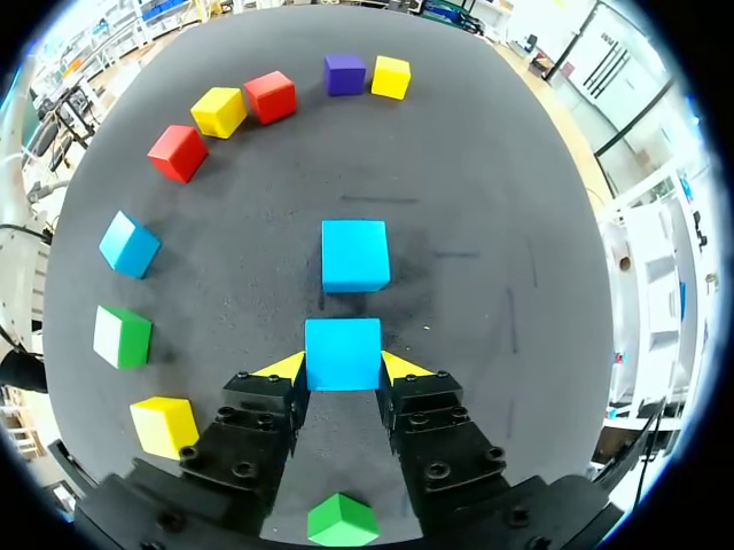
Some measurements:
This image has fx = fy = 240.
1. The spot at [525, 251] vs the spot at [345, 240], which is nearer the lens? Format: JSON
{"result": "spot at [345, 240]"}
2. Pick the farther one: the spot at [428, 418] or the spot at [499, 383]. Format: JSON
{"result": "spot at [499, 383]"}
3. Compute the depth of the blue cube at [342, 354] in camera coordinates. I need it in m. Format: JSON
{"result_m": 0.092}
4. Let me know the depth of the spot at [362, 258]. I need it in m. Format: JSON
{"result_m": 0.109}
